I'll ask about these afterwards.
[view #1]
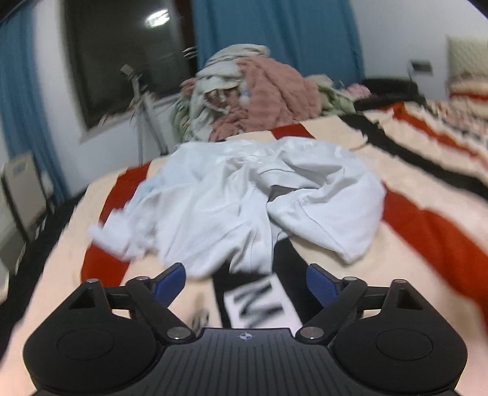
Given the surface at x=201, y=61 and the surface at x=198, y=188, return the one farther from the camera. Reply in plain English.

My answer is the surface at x=201, y=61.

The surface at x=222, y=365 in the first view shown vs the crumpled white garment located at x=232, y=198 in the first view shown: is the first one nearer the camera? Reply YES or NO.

YES

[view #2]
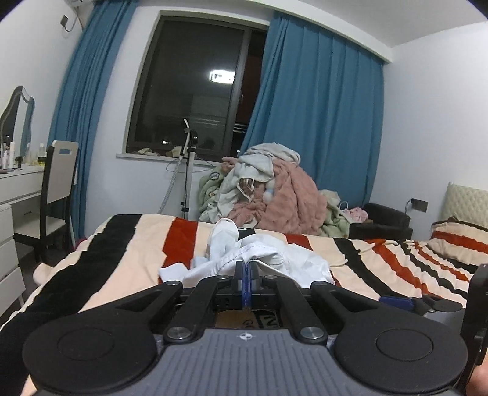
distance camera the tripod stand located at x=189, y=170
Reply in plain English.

Roughly 1448 millimetres from the viewpoint.

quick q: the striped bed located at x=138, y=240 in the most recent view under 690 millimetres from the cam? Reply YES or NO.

YES

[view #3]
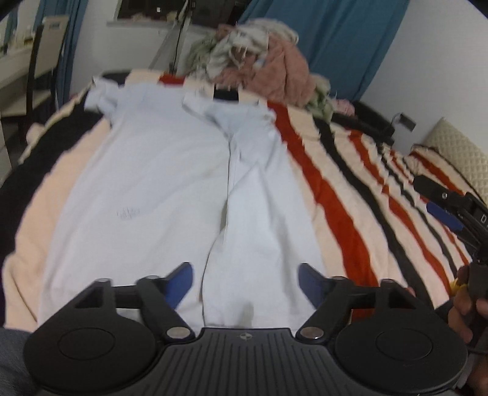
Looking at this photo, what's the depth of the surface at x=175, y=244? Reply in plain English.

I'd estimate 264 millimetres.

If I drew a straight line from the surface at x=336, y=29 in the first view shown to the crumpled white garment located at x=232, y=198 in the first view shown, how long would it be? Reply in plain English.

Looks like 1941 millimetres.

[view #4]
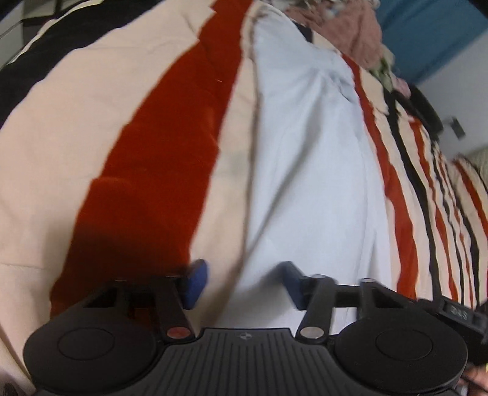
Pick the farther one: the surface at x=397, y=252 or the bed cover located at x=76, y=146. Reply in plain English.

Probably the surface at x=397, y=252.

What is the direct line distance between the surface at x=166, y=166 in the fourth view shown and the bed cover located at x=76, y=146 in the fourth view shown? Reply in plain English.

73 millimetres or so.

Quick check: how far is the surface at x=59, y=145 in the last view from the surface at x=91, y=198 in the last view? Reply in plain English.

Straight line: 50 millimetres.

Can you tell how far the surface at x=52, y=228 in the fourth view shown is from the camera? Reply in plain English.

The depth is 105 millimetres.

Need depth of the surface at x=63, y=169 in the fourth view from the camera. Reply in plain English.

The depth is 116 millimetres.

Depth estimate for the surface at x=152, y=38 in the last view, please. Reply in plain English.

Roughly 197 millimetres from the viewpoint.

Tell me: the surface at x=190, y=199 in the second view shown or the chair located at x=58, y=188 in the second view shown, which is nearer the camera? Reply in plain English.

Looks like the chair located at x=58, y=188 in the second view shown.

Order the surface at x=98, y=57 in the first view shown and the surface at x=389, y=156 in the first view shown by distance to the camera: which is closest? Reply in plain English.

The surface at x=389, y=156 in the first view shown is the nearer one.

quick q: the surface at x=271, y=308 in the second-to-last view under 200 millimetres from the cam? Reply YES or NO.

NO

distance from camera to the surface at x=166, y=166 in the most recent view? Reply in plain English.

The surface at x=166, y=166 in the most recent view sits about 160 millimetres away.

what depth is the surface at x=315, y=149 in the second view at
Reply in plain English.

The surface at x=315, y=149 in the second view sits about 1879 millimetres away.

